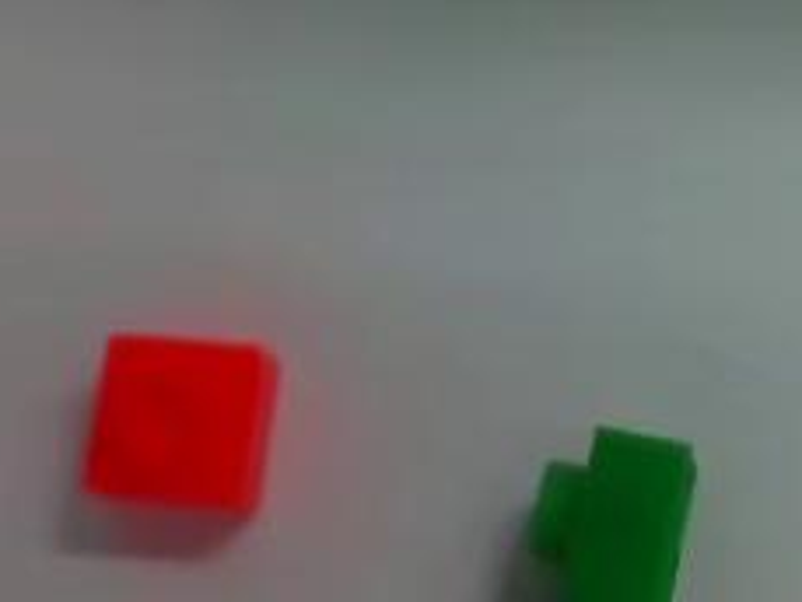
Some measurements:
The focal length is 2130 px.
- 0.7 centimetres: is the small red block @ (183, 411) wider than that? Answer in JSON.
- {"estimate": true}
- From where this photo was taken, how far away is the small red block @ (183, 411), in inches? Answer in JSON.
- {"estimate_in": 8.4}
